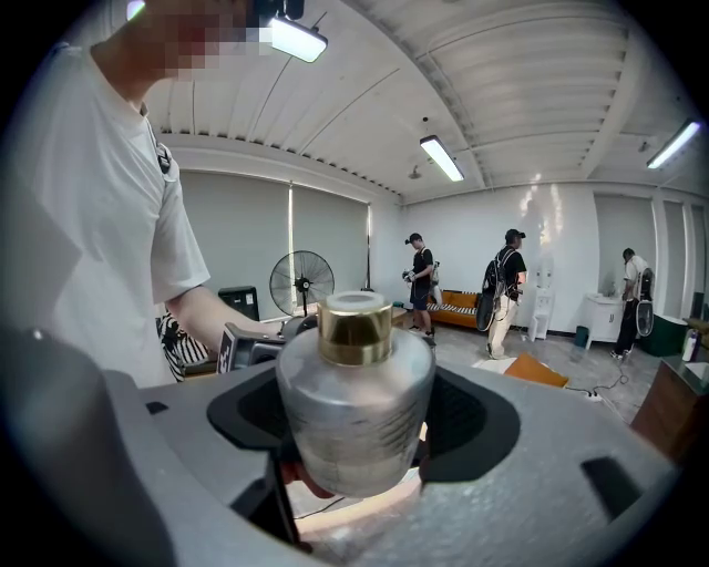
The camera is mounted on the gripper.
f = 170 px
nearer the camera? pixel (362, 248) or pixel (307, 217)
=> pixel (307, 217)
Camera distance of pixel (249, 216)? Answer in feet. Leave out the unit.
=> 6.7
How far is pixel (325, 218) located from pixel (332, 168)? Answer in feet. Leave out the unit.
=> 2.9
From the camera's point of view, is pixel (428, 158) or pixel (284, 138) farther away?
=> pixel (428, 158)
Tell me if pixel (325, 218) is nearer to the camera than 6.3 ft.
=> No.
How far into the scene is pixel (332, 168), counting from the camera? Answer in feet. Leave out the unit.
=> 8.3
